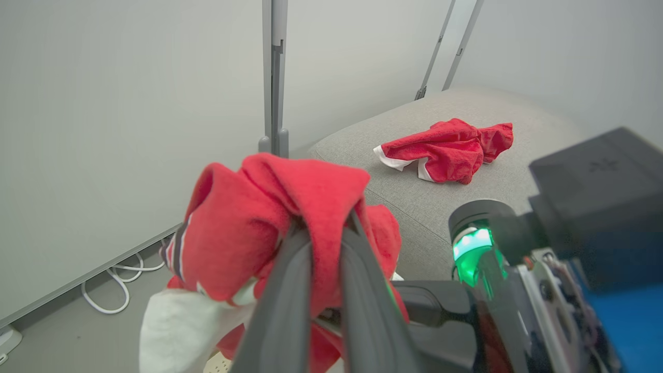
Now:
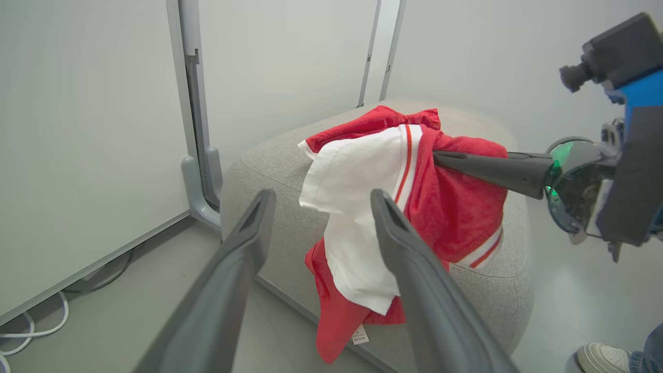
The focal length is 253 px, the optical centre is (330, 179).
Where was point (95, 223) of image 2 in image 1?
[192, 188]
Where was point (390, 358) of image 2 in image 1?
hidden
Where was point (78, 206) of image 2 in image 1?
[181, 174]
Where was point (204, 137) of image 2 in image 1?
[279, 119]
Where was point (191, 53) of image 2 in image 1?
[277, 43]
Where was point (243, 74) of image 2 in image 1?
[317, 61]
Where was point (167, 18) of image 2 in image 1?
[260, 12]
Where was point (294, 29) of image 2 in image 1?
[370, 14]
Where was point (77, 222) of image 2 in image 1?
[179, 186]
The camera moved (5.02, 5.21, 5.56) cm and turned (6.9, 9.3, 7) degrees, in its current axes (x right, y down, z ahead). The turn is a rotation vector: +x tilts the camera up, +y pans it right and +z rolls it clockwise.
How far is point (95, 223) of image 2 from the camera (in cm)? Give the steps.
Match in image 1: (192, 188)
Lens distortion: too large to triangulate
Depth ≈ 50.7 cm
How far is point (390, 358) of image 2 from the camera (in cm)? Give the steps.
Match in image 1: hidden, so can't triangulate
Depth ≈ 38.5 cm
